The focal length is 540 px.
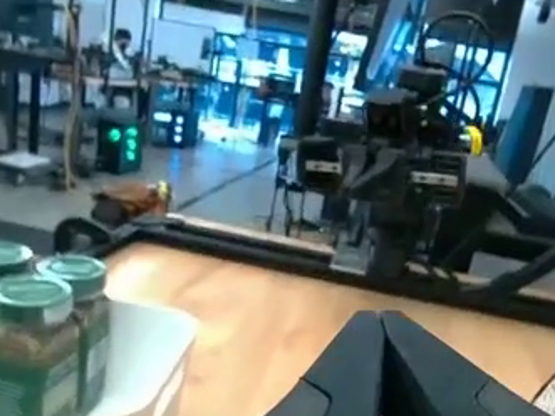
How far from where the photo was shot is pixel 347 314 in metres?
0.646

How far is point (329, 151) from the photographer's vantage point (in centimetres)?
61.2

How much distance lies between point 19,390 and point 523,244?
885mm

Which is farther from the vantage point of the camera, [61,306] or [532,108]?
[532,108]

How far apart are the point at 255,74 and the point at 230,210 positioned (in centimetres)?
183.5

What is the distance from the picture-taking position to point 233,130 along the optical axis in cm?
533.1

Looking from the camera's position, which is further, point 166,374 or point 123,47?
point 123,47

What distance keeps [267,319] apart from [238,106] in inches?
190.59

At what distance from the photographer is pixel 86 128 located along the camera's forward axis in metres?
5.124

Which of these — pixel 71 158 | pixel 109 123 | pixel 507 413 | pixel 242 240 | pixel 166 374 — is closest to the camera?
pixel 507 413

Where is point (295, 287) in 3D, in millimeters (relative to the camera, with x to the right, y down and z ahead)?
(25, 105, 710)

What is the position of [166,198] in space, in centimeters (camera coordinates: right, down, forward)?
(-59.0, -4.4, 301.1)

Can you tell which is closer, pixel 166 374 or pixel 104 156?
pixel 166 374

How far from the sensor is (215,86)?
208.53 inches

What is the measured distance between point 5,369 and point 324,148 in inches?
15.52

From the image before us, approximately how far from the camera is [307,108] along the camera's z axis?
1.114 meters

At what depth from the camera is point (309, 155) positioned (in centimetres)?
61.5

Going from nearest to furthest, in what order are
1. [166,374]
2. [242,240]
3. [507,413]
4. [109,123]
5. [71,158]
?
[507,413], [166,374], [242,240], [71,158], [109,123]

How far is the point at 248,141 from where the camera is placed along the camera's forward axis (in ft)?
17.592

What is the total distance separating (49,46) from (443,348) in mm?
4983

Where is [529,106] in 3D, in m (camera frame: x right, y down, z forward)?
(2.357, -0.950, 4.970)

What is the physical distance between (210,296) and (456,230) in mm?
547

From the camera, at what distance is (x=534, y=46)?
4815 millimetres
